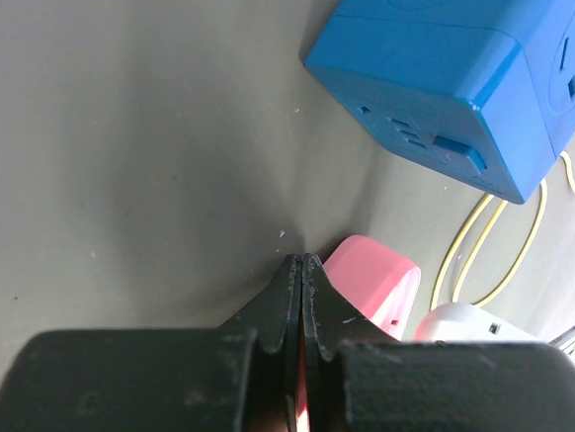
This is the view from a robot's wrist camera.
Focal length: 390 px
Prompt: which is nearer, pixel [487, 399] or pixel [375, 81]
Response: Pixel [487, 399]

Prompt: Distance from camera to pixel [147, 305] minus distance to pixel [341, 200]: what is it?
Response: Roughly -3.1 cm

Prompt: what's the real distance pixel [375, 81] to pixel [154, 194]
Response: Roughly 6.6 cm

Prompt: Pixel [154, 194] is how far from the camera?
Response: Roughly 10.8 cm

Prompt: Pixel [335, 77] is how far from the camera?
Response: Roughly 10.9 cm

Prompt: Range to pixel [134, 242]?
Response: Roughly 11.1 cm

